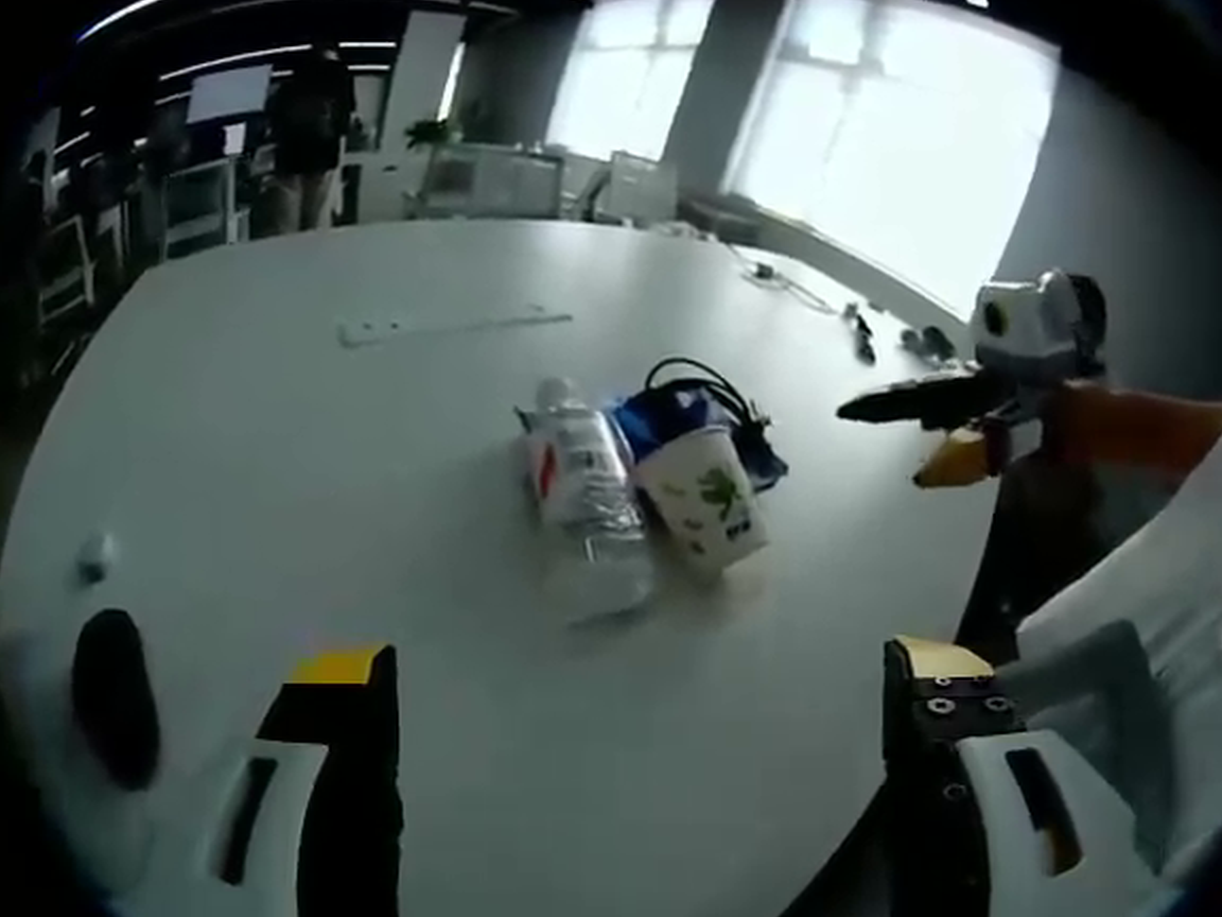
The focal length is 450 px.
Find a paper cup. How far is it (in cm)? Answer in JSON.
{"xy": [696, 482], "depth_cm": 26.4}
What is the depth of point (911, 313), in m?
1.872
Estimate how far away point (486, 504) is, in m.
0.291
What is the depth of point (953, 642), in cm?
29.2
